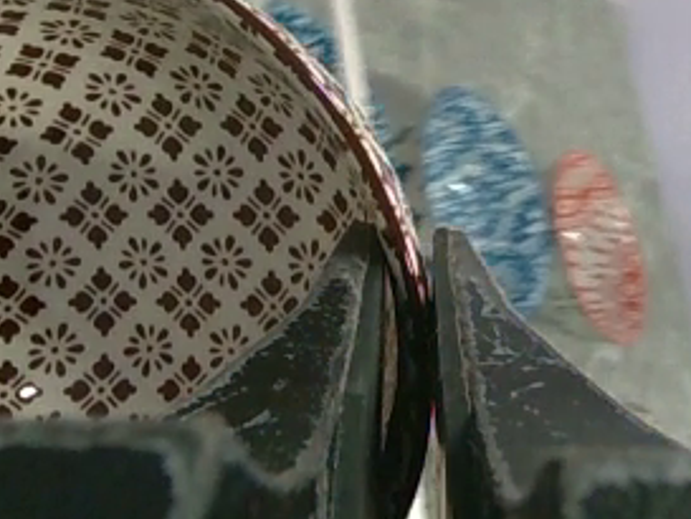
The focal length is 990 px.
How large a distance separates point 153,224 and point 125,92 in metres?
0.026

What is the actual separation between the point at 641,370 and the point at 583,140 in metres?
0.181

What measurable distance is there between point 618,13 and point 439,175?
1.645ft

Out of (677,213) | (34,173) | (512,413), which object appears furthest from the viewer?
(677,213)

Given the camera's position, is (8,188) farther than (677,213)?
No

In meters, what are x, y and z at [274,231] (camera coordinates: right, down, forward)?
(-0.012, -0.005, 0.175)

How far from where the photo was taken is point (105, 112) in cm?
17.8

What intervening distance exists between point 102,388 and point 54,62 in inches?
2.41

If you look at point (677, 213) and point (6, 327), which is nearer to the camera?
point (6, 327)

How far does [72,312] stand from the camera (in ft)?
0.628

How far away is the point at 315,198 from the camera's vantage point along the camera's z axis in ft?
0.549

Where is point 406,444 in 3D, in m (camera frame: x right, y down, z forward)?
(0.008, 0.023, 0.128)

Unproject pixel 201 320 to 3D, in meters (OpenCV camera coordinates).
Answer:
(-0.026, 0.011, 0.189)

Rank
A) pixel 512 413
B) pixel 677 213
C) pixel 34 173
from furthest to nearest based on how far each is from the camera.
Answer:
pixel 677 213 > pixel 34 173 > pixel 512 413

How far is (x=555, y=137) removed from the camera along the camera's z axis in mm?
725

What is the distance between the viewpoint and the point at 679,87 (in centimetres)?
93.7

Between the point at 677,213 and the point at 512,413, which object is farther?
the point at 677,213

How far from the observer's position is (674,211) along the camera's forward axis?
36.49 inches

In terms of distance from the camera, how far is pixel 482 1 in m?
0.681

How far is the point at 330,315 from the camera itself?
0.112 metres

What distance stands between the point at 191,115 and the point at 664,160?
0.838 m

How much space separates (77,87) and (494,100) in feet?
1.665

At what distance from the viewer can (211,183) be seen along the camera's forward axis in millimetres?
179
